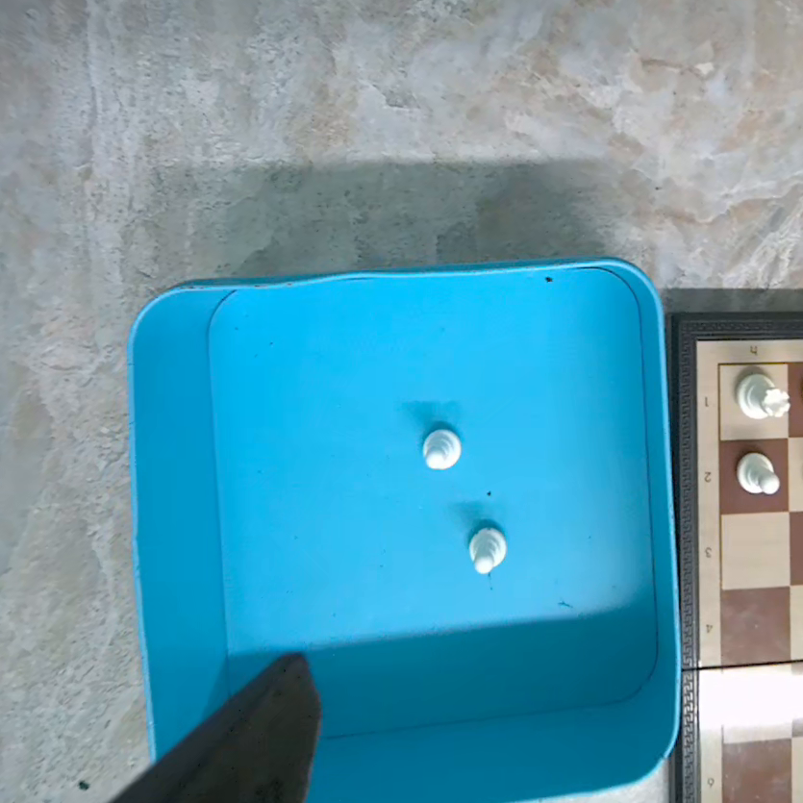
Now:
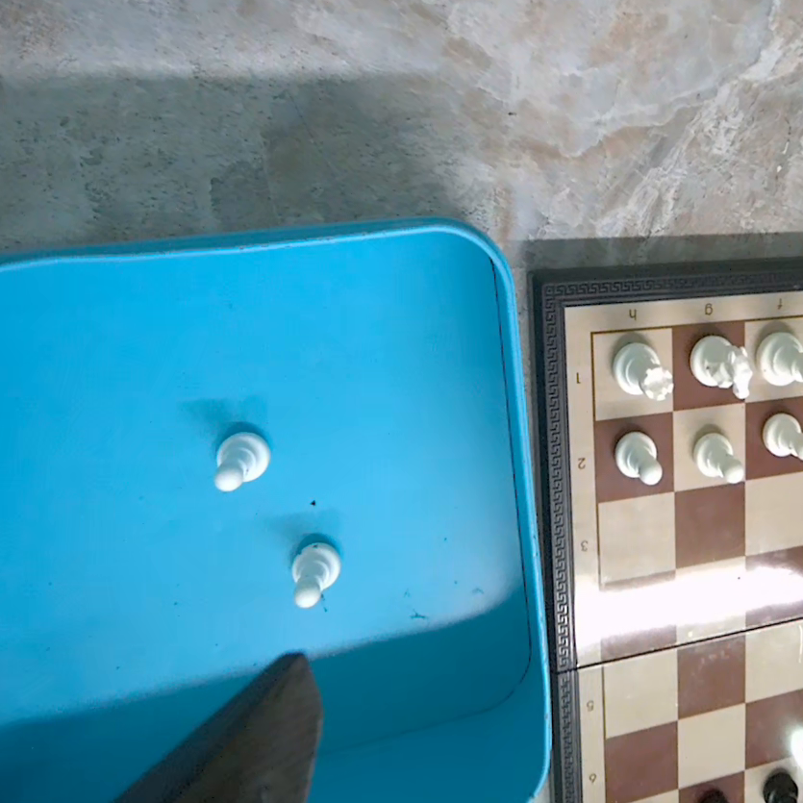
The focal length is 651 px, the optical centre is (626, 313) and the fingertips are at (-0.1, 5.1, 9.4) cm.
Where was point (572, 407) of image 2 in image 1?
[701, 426]
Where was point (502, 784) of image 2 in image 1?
[630, 749]
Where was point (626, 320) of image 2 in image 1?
[748, 355]
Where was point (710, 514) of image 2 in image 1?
out of view
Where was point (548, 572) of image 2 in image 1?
[678, 571]
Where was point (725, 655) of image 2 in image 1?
out of view
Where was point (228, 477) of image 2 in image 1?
[431, 463]
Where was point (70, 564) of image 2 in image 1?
[312, 524]
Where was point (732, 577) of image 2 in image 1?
out of view
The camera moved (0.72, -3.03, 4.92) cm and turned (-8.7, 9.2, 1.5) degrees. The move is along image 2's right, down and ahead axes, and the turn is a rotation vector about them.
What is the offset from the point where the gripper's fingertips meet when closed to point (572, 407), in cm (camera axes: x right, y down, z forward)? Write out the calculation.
Match in image 1: (701, 426)
Lens distortion: small
With the camera's turn undone = (701, 426) rotated by (8.7, -9.2, -1.5) degrees = (597, 325)
Shift in y = 325 − 407 = -82 px
Pixels from centre = 325 − 313 = 12 px
Depth = (focal length × move down − pixels from centre × move ahead) / shift = (651 × (-3.03) − 12 × 4.92) / (-82) = (-1972.53 − 59.04) / (-82) = -2031.57 / (-82) = 24.8 cm
Right of the camera ≈ -2.0 cm
Down from the camera ≈ 3.3 cm
From the fingertips = (right, down, depth) − fingertips = (-2.0, 3.3, 24.8) − (-0.1, 5.1, 9.4) = (-1.9, -1.8, 15.4) cm
Is that point where the fingertips would close? no
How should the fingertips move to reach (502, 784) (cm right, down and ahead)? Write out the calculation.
Match in image 1: (630, 749)
Lens distortion: small
With the camera's turn undone = (630, 749) rotated by (8.7, -9.2, -1.5) degrees = (538, 623)
Shift in y = 623 − 784 = -161 px
Pixels from centre = 623 − 313 = 310 px
Depth = (focal length × move down − pixels from centre × move ahead) / shift = (651 × (-3.03) − 310 × 4.92) / (-161) = (-1972.53 − 1525.2) / (-161) = -3497.73 / (-161) = 21.7 cm
Right of the camera ≈ -4.1 cm
Down from the camera ≈ 14.7 cm
From the fingertips = (right, down, depth) − fingertips = (-4.1, 14.7, 21.7) − (-0.1, 5.1, 9.4) = (-4.0, 9.6, 12.3) cm
Is that point where the fingertips would close? no
